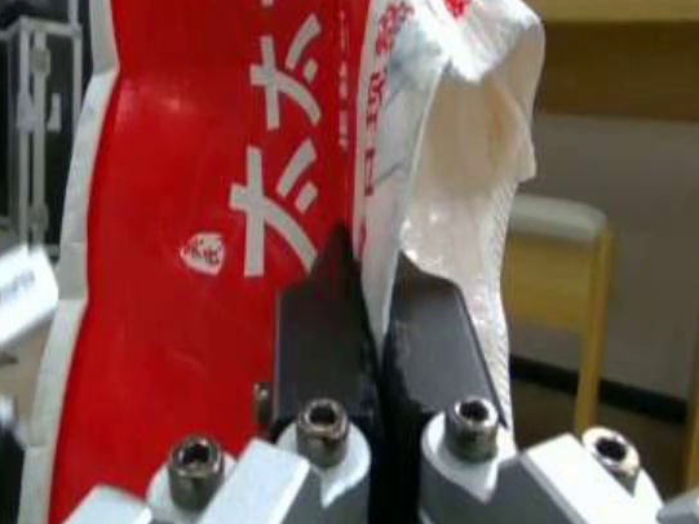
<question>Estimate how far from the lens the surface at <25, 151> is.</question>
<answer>I'd estimate 2409 millimeters.</answer>
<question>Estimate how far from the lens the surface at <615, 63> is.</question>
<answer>I'd estimate 1535 millimeters.</answer>
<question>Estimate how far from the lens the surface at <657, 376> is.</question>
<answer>I'd estimate 1673 millimeters.</answer>
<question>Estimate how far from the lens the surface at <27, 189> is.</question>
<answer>I'd estimate 2435 millimeters.</answer>
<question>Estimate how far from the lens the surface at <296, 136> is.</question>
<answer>I'd estimate 151 millimeters.</answer>
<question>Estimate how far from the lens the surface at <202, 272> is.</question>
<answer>I'd estimate 147 millimeters.</answer>
